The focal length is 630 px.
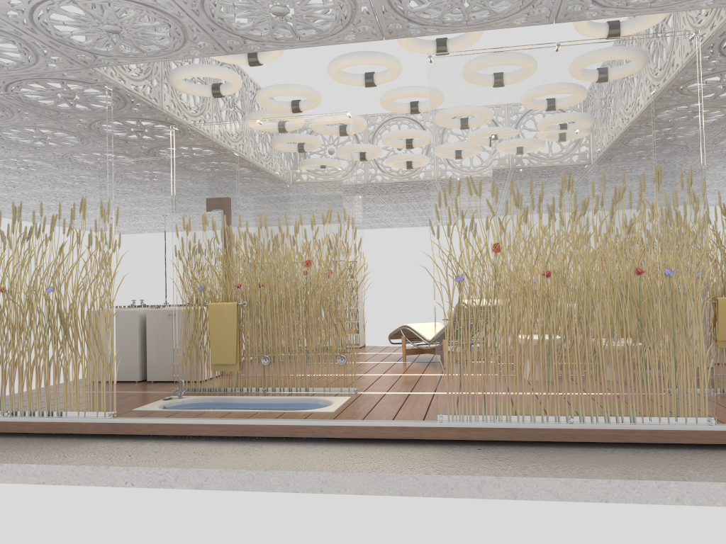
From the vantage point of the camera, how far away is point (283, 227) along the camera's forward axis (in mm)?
5925

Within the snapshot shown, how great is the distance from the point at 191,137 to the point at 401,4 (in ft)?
9.25

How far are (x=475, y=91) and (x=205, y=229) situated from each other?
2.97m

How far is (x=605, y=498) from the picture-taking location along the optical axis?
3.54 m

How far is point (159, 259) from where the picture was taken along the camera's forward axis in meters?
7.47

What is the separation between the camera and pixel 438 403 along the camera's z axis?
4386 millimetres

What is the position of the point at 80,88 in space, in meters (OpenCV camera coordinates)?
(-2.23, -1.44, 4.95)

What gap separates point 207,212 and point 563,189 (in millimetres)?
3379

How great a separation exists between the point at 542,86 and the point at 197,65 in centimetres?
325

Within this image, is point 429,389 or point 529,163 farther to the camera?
point 429,389

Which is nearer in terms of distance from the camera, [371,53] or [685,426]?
[685,426]

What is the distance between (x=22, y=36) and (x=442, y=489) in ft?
13.7

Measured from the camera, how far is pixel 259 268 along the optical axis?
5.96 meters

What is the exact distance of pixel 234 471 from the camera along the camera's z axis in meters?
3.93

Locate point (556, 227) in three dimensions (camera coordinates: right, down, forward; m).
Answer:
(1.32, -0.31, 4.28)

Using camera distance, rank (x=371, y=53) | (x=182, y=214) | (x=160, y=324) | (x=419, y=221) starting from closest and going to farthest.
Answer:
(x=371, y=53) → (x=182, y=214) → (x=160, y=324) → (x=419, y=221)

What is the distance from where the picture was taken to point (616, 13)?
14.2 ft

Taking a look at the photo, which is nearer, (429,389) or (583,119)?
(583,119)

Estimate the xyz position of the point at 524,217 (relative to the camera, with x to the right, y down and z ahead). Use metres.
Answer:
(1.11, -0.38, 4.32)

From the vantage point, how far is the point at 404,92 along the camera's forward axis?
667 cm

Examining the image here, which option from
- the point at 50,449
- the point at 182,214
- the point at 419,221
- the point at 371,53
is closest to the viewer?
the point at 50,449

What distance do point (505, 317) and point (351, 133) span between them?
2469 millimetres

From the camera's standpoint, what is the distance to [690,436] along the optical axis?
4113mm
